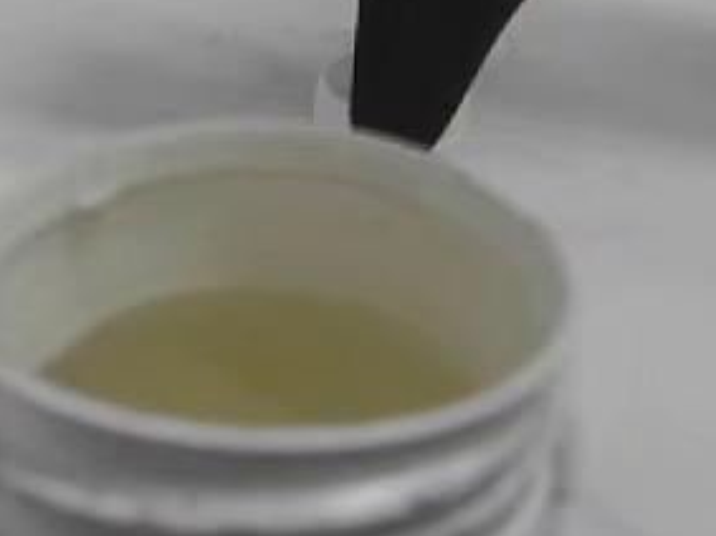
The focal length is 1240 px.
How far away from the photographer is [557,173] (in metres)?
0.313

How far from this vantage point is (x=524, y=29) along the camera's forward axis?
15.31 inches

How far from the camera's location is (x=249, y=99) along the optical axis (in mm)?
334

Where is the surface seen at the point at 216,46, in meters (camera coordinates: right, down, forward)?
(-0.041, -0.064, 0.361)

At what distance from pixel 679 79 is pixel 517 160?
0.074 m

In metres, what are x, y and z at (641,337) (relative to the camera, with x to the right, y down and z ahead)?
(0.056, 0.014, 0.259)

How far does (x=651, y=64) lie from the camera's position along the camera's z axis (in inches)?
14.64

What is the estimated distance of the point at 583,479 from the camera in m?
0.217

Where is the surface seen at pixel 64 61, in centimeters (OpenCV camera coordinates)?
(-8.2, -5.8, 34.7)

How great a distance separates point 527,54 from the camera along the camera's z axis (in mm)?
373

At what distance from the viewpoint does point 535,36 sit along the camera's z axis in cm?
38.4

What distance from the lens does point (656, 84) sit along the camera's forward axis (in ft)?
1.183

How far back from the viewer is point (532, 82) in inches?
14.03
